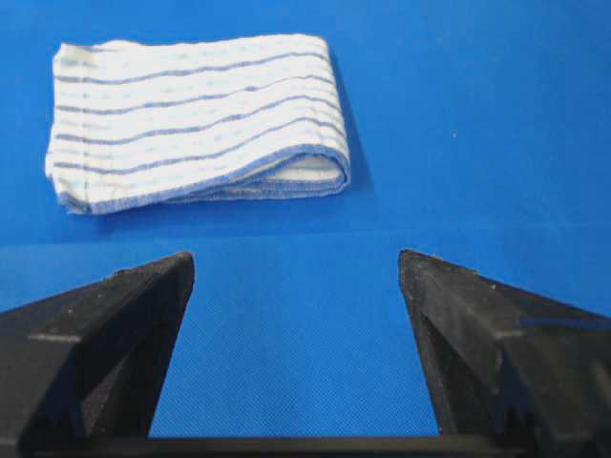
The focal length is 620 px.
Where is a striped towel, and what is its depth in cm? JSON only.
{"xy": [234, 118], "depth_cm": 38.4}
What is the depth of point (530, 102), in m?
0.411
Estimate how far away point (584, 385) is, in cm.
7.6
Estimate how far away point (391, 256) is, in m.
0.329
